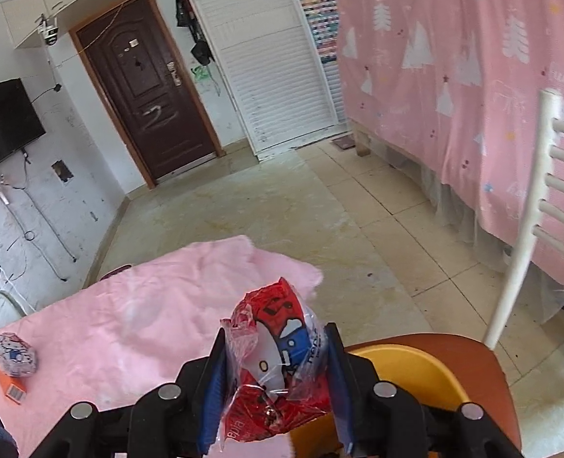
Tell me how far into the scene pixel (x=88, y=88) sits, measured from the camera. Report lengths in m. 2.248m.
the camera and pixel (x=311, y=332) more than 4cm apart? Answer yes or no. Yes.
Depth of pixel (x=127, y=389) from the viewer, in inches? 7.2in.
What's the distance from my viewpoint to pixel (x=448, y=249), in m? 1.146m.
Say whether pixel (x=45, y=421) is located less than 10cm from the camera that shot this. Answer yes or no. No.
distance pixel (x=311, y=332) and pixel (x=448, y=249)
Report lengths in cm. 126.7cm.
